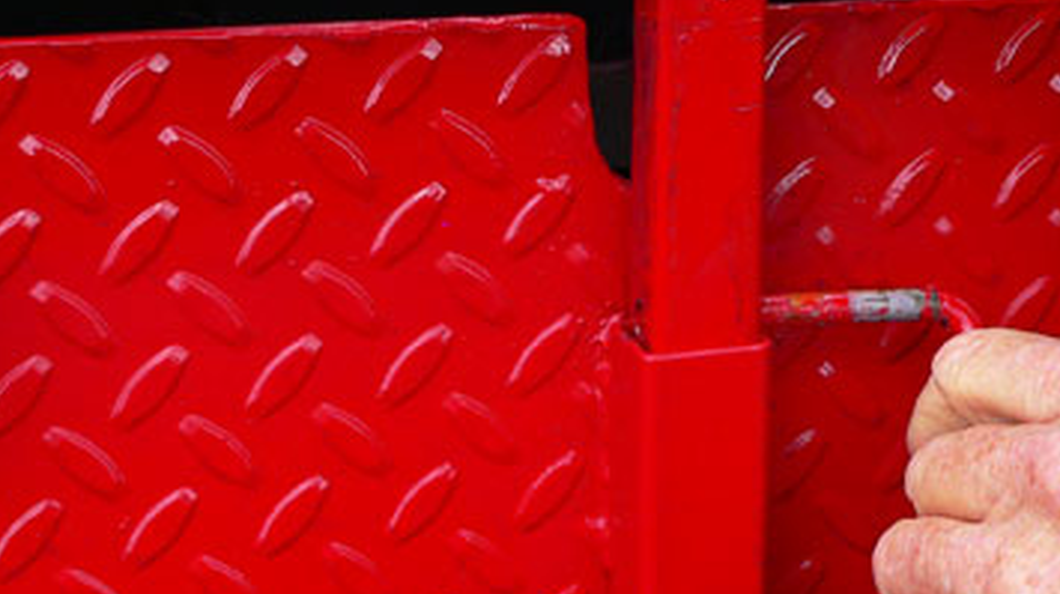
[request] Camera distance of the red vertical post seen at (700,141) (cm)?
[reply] 112.5 cm
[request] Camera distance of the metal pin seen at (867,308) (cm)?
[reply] 118.2 cm
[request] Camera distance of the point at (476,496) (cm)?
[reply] 118.7 cm
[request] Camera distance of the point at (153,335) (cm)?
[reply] 113.6 cm
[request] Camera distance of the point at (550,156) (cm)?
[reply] 116.5 cm
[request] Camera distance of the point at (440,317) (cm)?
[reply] 116.6 cm
